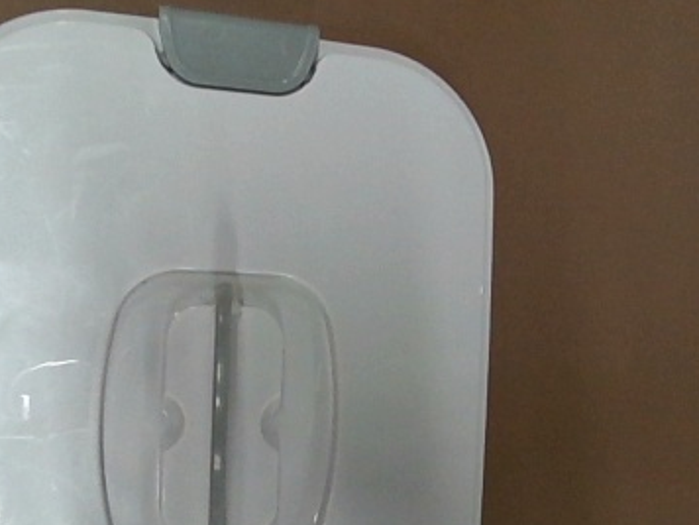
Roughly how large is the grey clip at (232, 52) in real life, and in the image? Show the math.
Physical size ≈ 6.2 cm
Edges: (161, 43), (315, 64)
Size in pixels = √((315 - 161)² + (64 - 43)²) = 155 px
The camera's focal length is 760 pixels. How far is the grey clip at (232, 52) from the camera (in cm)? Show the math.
Depth = focal length · physical size / size in pixels = 760 · 6.2 / 155 = 30.4 cm
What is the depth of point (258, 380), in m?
0.316
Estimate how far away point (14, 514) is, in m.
0.294
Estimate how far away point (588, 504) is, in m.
0.362
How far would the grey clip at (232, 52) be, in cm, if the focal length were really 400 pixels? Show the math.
Depth = focal length · physical size / size in pixels = 400 · 6.2 / 155 = 16.0 cm
